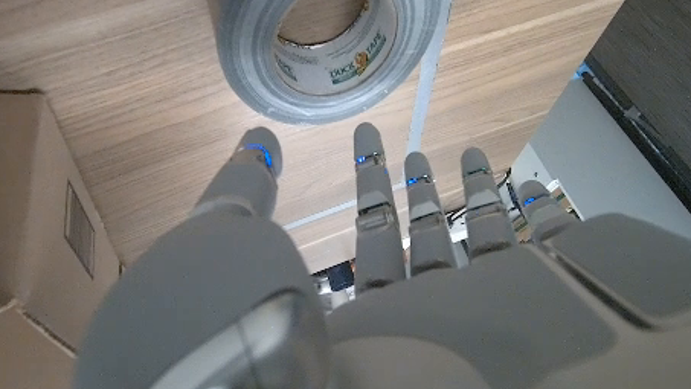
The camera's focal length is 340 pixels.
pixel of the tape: column 325, row 3
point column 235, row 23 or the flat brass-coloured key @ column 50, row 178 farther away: Flat brass-coloured key not found
